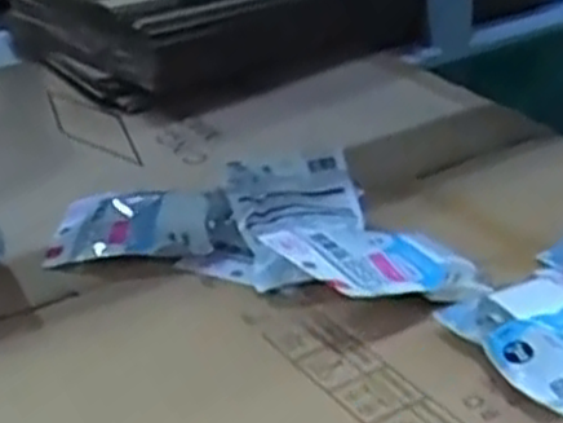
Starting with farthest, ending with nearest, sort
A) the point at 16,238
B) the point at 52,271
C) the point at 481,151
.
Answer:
the point at 481,151 → the point at 16,238 → the point at 52,271

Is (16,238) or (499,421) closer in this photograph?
(499,421)

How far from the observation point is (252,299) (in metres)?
0.67

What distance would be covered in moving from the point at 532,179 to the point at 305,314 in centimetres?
42.6

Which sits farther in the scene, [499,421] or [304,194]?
[304,194]

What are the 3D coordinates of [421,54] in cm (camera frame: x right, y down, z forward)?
(16.6, -18.5, 117.6)

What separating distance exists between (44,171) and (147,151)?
0.314 ft

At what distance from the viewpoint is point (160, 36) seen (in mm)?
927

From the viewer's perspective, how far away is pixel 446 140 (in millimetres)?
1034

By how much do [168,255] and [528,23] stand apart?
0.86m

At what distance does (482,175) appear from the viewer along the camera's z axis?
3.385 ft

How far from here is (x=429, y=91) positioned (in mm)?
1035

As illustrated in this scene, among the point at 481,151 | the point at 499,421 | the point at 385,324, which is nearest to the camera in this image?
the point at 499,421

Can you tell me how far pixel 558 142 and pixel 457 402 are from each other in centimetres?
45.2

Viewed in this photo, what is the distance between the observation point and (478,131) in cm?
100.7

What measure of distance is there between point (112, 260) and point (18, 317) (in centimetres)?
8.5

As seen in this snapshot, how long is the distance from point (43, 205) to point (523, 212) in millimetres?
490

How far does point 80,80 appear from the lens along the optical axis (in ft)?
3.34

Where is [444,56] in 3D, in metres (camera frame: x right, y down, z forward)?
(0.194, -0.184, 1.177)

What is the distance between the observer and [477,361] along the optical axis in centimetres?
59.2

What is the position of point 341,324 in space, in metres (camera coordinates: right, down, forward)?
(0.040, 0.074, 0.647)

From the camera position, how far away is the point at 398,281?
0.62 meters

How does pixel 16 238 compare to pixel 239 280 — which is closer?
pixel 239 280
